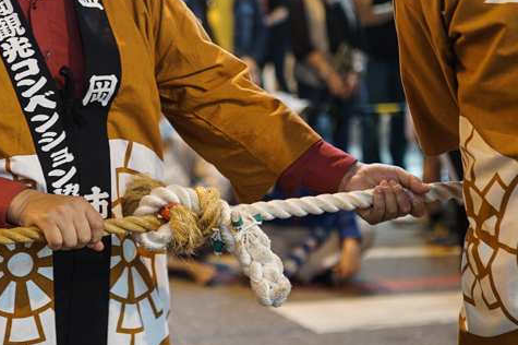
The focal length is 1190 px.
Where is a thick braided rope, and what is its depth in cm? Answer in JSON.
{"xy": [249, 224], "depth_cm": 230.5}
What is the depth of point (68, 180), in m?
2.323
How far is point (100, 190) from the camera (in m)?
2.359
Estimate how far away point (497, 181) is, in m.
2.252
